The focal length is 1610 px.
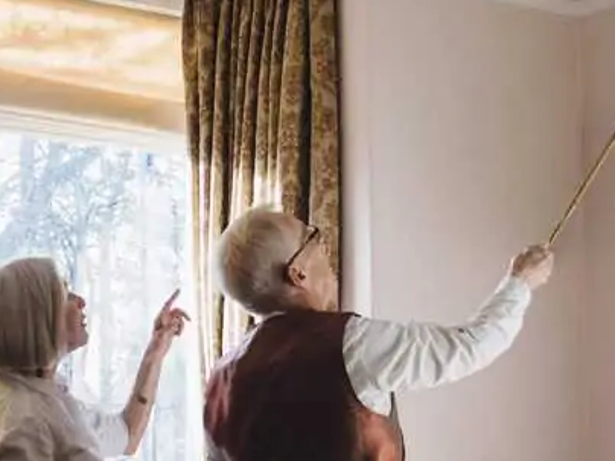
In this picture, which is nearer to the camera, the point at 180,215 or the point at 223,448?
the point at 223,448

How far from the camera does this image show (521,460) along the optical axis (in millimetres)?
4458

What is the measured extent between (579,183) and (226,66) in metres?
1.07

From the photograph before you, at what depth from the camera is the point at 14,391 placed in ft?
9.80

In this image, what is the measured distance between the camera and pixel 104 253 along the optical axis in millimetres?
4669

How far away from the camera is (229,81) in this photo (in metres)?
4.62

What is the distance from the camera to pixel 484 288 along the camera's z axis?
4.46 m

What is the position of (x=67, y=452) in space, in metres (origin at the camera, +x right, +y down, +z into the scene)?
(-0.44, 0.41, 2.98)

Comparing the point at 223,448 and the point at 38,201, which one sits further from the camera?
the point at 38,201

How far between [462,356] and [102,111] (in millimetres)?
2048

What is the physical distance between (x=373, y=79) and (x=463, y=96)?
31cm

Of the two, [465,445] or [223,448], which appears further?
[465,445]

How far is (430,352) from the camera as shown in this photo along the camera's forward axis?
280 cm

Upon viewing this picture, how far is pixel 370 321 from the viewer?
2766 mm

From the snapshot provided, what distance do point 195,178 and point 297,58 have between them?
47cm

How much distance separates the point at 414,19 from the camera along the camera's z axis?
175 inches

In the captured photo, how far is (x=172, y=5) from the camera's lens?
4.79 m

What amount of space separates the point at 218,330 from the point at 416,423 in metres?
0.61

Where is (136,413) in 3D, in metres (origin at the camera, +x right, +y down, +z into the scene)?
(-0.38, 0.41, 3.61)

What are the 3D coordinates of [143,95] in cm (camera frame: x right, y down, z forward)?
(-47, -39, 471)

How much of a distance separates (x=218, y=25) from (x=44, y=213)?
2.39 feet
